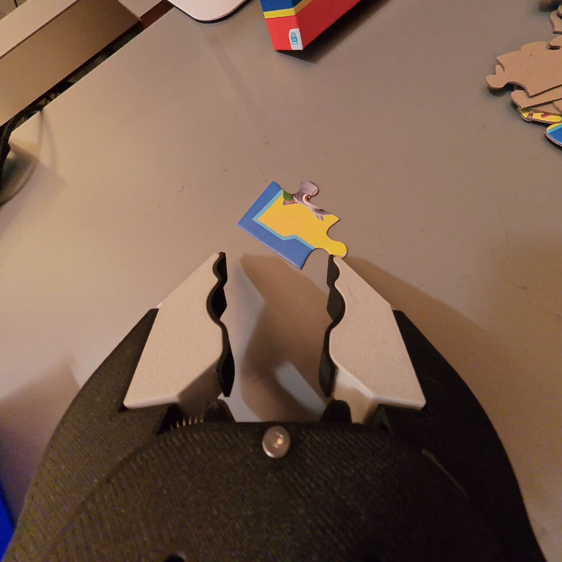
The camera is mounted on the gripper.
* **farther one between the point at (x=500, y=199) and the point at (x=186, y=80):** The point at (x=186, y=80)
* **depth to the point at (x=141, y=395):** 6.2 cm
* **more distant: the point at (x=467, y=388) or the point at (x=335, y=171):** The point at (x=335, y=171)
